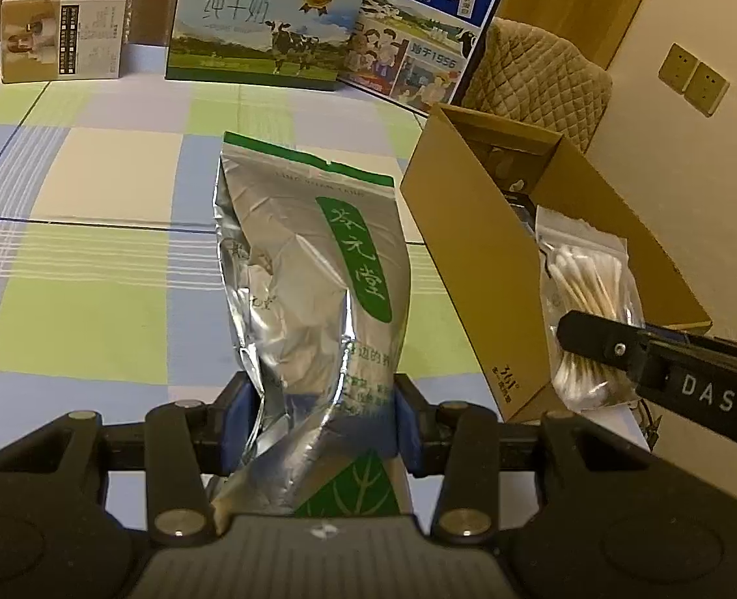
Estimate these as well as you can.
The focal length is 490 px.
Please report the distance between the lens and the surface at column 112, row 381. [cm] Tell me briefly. Estimated at 32.0 cm.
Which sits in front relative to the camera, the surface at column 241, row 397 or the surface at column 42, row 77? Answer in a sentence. It's the surface at column 241, row 397.
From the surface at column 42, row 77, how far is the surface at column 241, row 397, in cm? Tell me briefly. Looks like 67.0 cm.
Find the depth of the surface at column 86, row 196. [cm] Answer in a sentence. It's 42.8 cm away.
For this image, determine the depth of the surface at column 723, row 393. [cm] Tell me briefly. 11.9 cm, roughly.
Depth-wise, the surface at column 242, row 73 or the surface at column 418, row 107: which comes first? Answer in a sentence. That would be the surface at column 242, row 73.
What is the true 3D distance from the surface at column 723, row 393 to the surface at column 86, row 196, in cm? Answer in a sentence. I get 51.9 cm.
